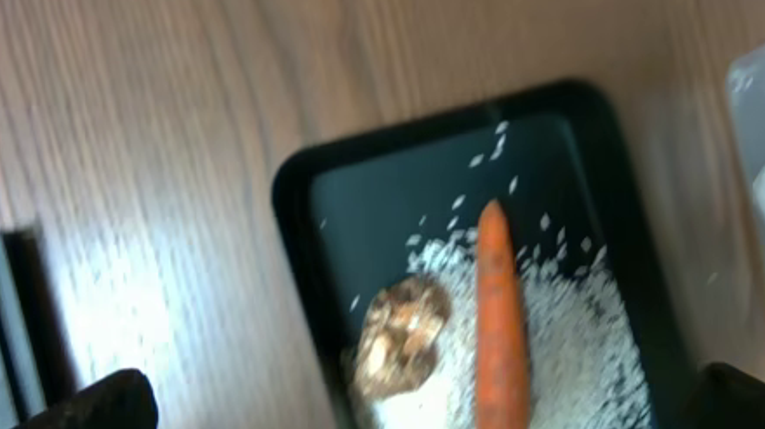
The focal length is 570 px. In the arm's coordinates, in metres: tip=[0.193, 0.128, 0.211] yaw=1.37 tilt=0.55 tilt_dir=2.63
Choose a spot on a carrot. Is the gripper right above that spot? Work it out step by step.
Carrot: at (501, 405)
Where the gripper would land: (345, 283)
Error right in the picture ≈ 0.080 m
Error up in the picture ≈ -0.060 m
Picture right, in the arm's axes = (cos(yaw), sin(yaw)) = (cos(1.37), sin(1.37)) = (0.199, 0.980)
Picture up, in the arm's axes = (-sin(yaw), cos(yaw)) = (-0.980, 0.199)
Move = error right × picture right + error up × picture up = 0.080 × (0.199, 0.980) + (-0.060) × (-0.980, 0.199) = (0.075, 0.066) m
Goal = tip + move = (0.193, 0.128) + (0.075, 0.066) = (0.268, 0.194) m
Length of the move = √(0.075² + 0.066²) = 0.100 m
Lined up (within 0.02 m)? 0.100 ≥ 0.02, so no
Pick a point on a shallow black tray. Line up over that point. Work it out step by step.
Shallow black tray: at (362, 184)
Where the gripper would land: (345, 283)
Error right in the picture ≈ 0.008 m
Error up in the picture ≈ 0.055 m
Picture right, in the arm's axes = (cos(yaw), sin(yaw)) = (cos(1.37), sin(1.37)) = (0.199, 0.980)
Picture up, in the arm's axes = (-sin(yaw), cos(yaw)) = (-0.980, 0.199)
Move = error right × picture right + error up × picture up = 0.008 × (0.199, 0.980) + 0.055 × (-0.980, 0.199) = (-0.052, 0.019) m
Goal = tip + move = (0.193, 0.128) + (-0.052, 0.019) = (0.141, 0.147) m
Length of the move = √((-0.052)² + 0.019²) = 0.055 m
Lined up before moving (within 0.02 m)? 0.055 ≥ 0.02, so no
